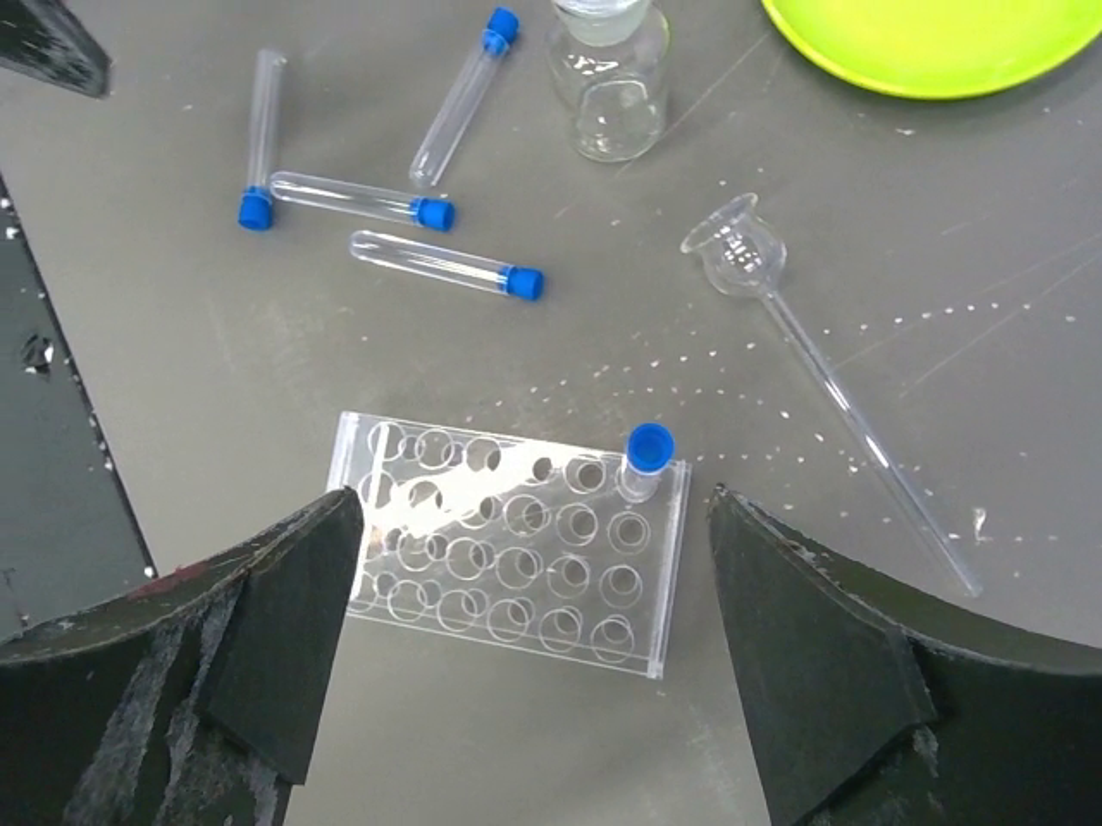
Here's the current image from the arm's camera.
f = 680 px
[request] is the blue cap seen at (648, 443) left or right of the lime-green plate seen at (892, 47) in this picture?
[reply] left
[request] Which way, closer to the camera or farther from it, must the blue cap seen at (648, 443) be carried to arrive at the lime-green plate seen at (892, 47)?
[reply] farther
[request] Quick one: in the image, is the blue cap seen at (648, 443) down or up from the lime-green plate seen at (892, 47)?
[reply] down
